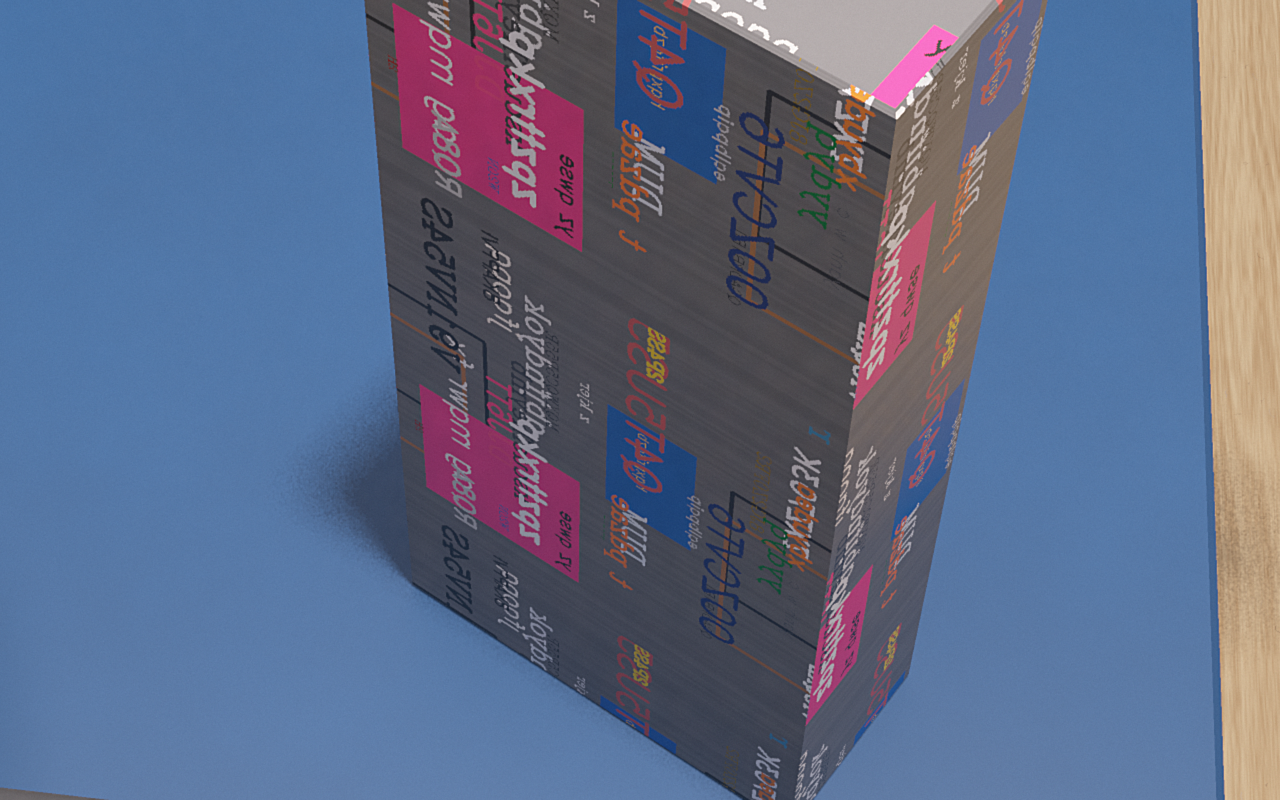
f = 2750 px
<question>What's farther from the viewpoint: the point at (x=679, y=337) or the point at (x=207, y=0)?</question>
<answer>the point at (x=207, y=0)</answer>
<question>What's the z-distance of the point at (x=387, y=439) from the camera?</question>
<answer>approximately 54.0 cm</answer>
<question>Which is nearest the camera out of the point at (x=877, y=706) and the point at (x=1240, y=427)?</question>
<answer>the point at (x=877, y=706)</answer>
<question>What's farther from the viewpoint: the point at (x=845, y=325) or the point at (x=843, y=613)?</question>
<answer>the point at (x=843, y=613)</answer>
<question>What's the straight distance from the point at (x=679, y=337) over to the point at (x=877, y=706)?</question>
<answer>approximately 12.6 cm</answer>
